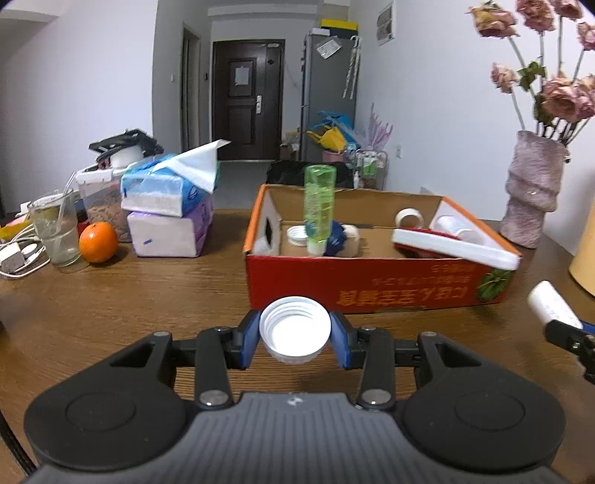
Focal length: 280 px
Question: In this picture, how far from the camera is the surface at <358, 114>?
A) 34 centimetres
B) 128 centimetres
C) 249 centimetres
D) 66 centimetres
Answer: C

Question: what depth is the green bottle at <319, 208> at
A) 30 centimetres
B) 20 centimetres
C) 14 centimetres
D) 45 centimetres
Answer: A

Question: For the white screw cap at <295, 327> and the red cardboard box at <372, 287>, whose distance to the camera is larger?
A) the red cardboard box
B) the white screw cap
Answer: A

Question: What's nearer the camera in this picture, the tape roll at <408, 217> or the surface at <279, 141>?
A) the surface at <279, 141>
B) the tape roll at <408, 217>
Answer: B

